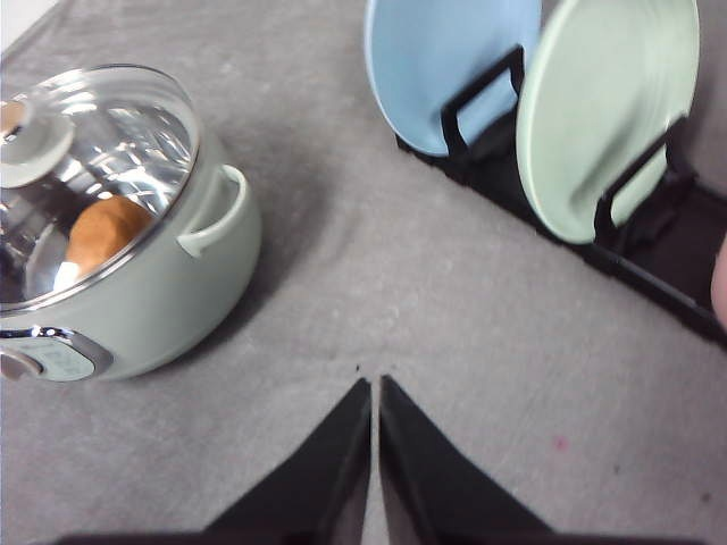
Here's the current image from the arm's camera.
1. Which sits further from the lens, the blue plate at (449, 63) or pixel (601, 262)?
blue plate at (449, 63)
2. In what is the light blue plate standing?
A black rack
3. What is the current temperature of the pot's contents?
The temperature of the pot's contents cannot be determined from the photo.
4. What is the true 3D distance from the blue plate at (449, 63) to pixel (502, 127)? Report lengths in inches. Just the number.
3.2
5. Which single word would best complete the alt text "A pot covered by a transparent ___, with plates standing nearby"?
Lid
